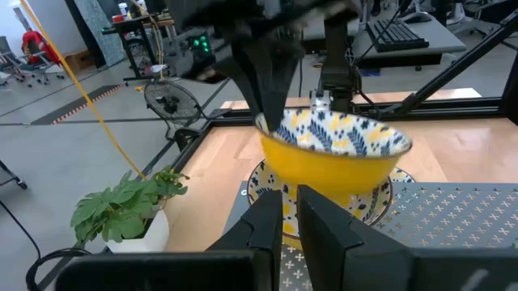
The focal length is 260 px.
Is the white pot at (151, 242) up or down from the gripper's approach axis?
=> Down.
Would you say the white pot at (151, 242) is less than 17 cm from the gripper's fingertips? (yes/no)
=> No.
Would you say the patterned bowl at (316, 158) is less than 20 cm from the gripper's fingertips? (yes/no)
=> Yes.
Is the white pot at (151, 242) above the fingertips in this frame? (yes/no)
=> No.
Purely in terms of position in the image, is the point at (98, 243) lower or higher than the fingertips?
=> Lower.
